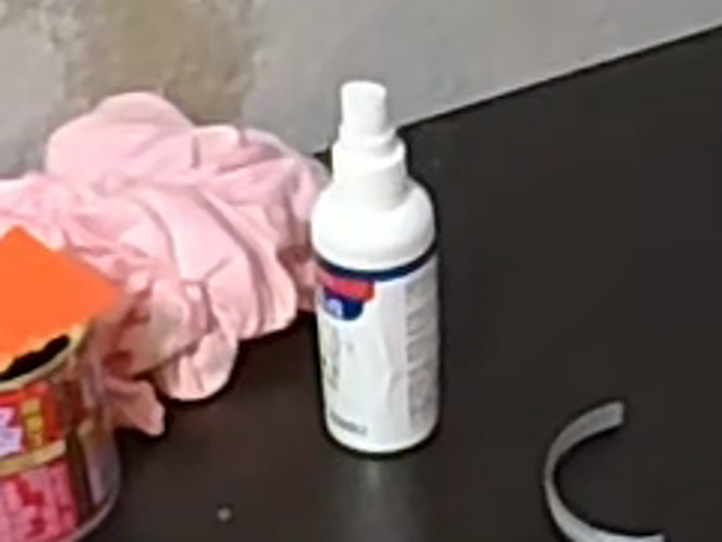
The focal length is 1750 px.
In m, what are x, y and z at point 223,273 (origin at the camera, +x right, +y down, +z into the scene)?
(-0.048, 0.001, 0.612)

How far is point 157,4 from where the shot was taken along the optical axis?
2.216ft

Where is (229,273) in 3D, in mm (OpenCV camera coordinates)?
(-46, 1, 612)

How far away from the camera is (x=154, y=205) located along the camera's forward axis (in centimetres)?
60.9

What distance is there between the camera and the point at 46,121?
67.9 cm

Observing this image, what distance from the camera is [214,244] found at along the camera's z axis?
61.2 centimetres

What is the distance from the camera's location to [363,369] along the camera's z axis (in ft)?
1.854

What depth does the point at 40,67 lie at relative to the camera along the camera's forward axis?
66.7cm

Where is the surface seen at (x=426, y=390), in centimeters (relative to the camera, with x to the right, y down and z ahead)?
(2.2, 4.0, 58.5)

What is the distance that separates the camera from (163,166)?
25.04 inches

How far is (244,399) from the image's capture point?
0.641 metres

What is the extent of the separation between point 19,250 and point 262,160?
11.8 cm

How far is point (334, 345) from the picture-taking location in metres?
0.570
